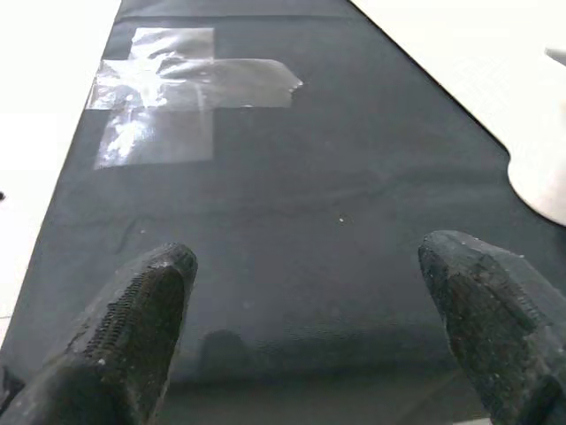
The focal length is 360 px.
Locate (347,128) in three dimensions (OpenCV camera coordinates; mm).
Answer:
(43, -58, 251)

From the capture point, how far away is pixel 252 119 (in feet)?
0.823

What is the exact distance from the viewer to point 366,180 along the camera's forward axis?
0.724ft

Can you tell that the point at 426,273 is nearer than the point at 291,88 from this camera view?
Yes

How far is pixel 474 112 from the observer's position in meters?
0.254

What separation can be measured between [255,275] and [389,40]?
0.261m

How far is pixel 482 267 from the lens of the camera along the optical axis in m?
0.074

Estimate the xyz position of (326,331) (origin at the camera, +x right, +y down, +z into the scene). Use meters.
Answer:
(0.019, 0.057, 0.170)

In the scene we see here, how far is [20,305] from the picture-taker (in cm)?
15.4

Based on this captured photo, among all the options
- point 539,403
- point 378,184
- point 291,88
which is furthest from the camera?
point 291,88

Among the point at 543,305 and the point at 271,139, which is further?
the point at 271,139

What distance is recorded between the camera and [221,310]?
0.559 feet

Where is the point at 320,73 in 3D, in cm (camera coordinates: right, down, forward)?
(2.8, -11.3, 29.3)

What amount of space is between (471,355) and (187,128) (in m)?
0.214

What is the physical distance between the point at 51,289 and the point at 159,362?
0.117m

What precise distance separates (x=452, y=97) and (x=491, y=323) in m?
0.247

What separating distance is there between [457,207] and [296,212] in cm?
9.4

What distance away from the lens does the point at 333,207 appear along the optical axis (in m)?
0.205

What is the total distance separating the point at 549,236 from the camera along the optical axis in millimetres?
197

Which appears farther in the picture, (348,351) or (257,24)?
(257,24)

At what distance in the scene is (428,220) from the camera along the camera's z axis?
0.202 m

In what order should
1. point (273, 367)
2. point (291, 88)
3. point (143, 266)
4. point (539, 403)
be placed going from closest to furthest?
point (539, 403) → point (143, 266) → point (273, 367) → point (291, 88)

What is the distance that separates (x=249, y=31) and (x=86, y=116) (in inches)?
6.68
